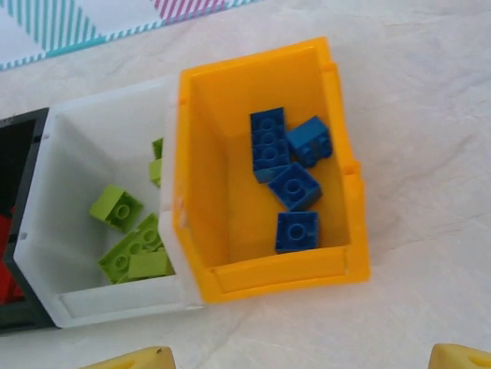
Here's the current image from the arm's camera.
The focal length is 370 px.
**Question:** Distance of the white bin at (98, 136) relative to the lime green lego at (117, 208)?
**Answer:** About 7.5 cm

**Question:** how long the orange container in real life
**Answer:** About 18.1 cm

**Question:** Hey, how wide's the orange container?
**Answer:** About 12.0 cm

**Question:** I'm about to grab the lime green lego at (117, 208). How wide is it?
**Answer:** About 3.6 cm

